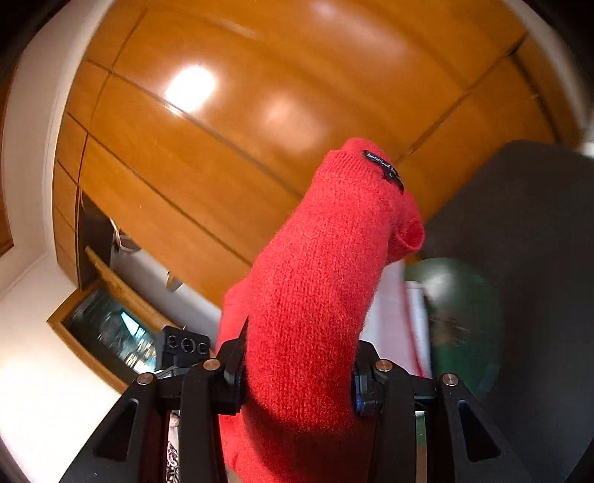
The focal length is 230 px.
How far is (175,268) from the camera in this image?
1038 millimetres

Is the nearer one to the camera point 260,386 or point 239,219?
point 260,386

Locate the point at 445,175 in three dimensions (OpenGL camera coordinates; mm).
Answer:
(516, 283, -627)

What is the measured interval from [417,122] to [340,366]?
77.4 centimetres

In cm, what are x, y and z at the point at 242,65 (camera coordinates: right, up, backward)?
(-17.6, 64.1, -54.1)

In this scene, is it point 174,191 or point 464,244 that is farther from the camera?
point 174,191

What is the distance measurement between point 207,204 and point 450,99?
0.977 m

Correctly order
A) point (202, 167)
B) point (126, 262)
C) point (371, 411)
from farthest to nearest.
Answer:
point (126, 262) > point (202, 167) > point (371, 411)

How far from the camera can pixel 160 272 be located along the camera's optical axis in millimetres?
2300

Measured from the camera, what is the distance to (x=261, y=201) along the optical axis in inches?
30.91

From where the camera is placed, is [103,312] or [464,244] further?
[103,312]

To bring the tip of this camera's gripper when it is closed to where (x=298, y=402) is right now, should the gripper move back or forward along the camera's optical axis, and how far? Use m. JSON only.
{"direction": "back", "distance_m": 0.057}

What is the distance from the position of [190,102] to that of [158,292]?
96.28 inches

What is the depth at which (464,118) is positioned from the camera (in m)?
0.510

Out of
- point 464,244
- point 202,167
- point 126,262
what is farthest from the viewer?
point 126,262

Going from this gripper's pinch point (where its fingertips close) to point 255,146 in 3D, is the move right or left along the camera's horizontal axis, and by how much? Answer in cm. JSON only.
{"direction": "left", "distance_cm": 13.4}

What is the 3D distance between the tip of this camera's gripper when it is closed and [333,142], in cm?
66.8

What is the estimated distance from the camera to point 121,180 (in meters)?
0.806

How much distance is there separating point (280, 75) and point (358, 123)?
0.972 ft

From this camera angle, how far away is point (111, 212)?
0.907 m

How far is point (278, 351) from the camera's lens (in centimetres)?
8.1

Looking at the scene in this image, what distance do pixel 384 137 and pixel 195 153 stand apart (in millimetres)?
662

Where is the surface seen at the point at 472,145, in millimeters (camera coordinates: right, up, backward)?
(621, 397, -552)

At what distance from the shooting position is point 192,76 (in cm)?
56.3

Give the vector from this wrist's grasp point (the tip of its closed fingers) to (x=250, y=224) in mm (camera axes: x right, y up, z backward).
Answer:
(-173, 162, -709)

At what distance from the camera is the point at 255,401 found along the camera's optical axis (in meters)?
0.074

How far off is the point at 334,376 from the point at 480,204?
2.121 ft
